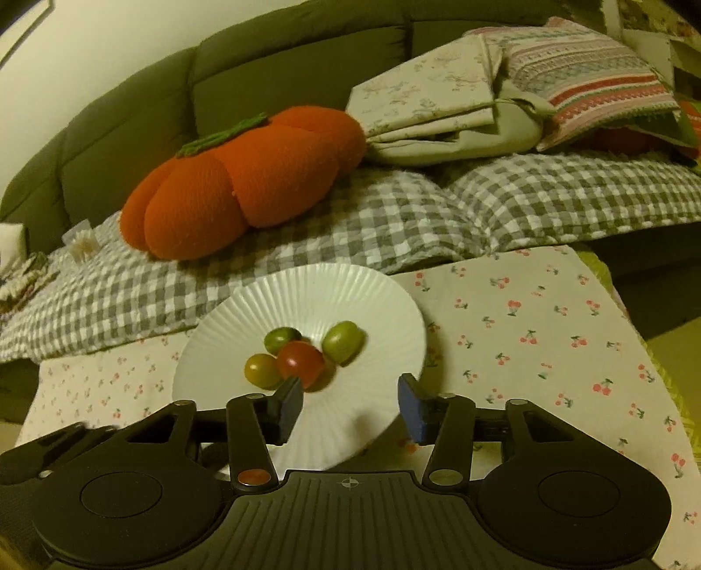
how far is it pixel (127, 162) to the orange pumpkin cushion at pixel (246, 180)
Roughly 72.7 cm in a straight line.

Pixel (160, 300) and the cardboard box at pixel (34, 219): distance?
There isn't a cardboard box in this view.

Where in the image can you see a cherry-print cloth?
(548, 329)

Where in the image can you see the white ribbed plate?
(351, 290)

